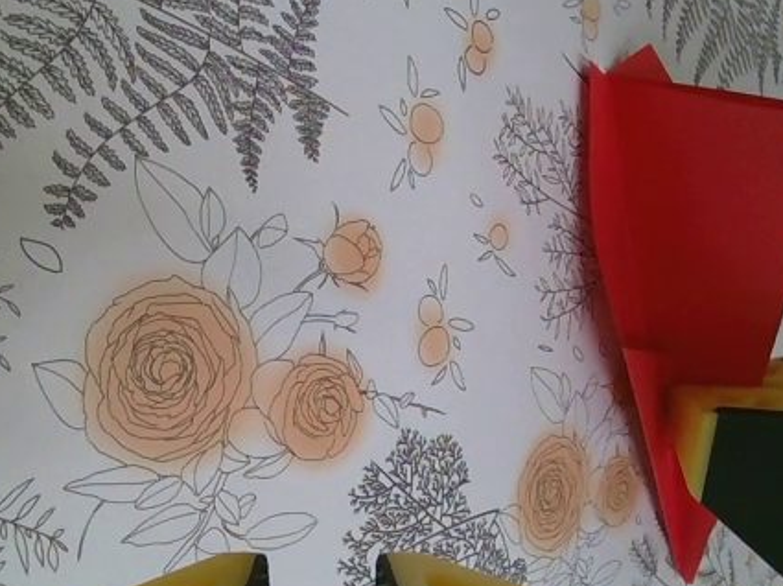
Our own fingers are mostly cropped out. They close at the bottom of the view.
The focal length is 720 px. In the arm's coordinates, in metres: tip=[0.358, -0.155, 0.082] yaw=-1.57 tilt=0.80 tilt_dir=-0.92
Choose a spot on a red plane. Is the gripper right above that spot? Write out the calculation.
Red plane: at (691, 210)
Going straight down, the gripper lands at: (115, 490)
Gap right in the picture ≈ 0.186 m
Gap up in the picture ≈ 0.067 m
Picture right, in the arm's axes = (cos(yaw), sin(yaw)) = (cos(-1.57), sin(-1.57)) = (0.001, -1.000)
Picture up, in the arm's axes = (-sin(yaw), cos(yaw)) = (1.000, 0.001)
Move = gap right * picture right + gap up * picture up = 0.186 * (0.001, -1.000) + 0.067 * (1.000, 0.001) = (0.067, -0.186) m
Target = tip + move = (0.358, -0.155) + (0.067, -0.186) = (0.425, -0.341) m
Length of the move = sqrt(0.067^2 + (-0.186)^2) = 0.198 m
Lined up (within 0.02 m)? 0.198 >= 0.02, so no
